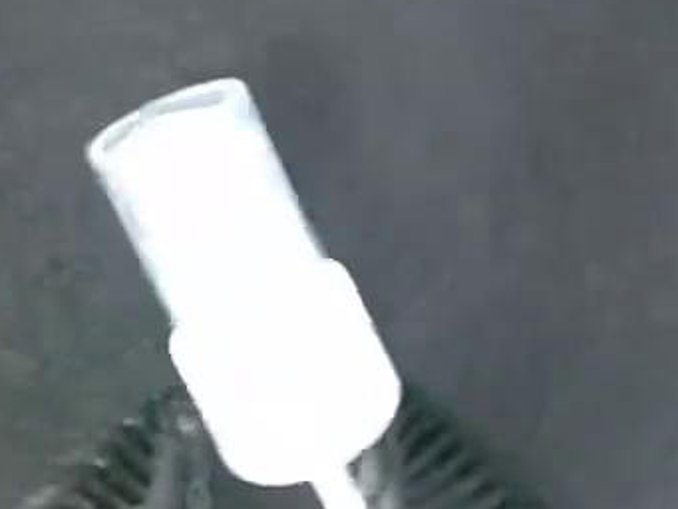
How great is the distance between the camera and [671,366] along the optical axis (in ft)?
0.483

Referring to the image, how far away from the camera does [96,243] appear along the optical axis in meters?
0.114

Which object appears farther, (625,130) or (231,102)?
(625,130)

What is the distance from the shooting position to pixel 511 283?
0.438 ft

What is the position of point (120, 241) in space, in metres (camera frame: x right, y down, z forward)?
(-0.028, -0.002, 0.115)

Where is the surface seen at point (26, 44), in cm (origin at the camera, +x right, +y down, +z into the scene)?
(-3.6, -2.4, 10.5)

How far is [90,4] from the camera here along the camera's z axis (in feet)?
0.347

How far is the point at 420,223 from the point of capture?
0.126 meters

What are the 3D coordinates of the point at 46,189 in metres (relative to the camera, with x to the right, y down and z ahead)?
(-0.036, -0.008, 0.110)

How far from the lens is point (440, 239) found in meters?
0.128

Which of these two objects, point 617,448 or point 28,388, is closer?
point 28,388

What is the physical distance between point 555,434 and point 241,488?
51mm

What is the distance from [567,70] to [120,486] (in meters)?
0.081

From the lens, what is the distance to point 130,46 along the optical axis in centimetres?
10.8

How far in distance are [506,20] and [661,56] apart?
25 millimetres

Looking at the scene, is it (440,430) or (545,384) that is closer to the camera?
(440,430)

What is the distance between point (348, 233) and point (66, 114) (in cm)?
4.0

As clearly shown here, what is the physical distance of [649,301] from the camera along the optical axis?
5.59 inches

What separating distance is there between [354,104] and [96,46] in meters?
0.033

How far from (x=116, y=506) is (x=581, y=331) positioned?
0.251 feet

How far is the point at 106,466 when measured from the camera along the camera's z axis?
10.5cm
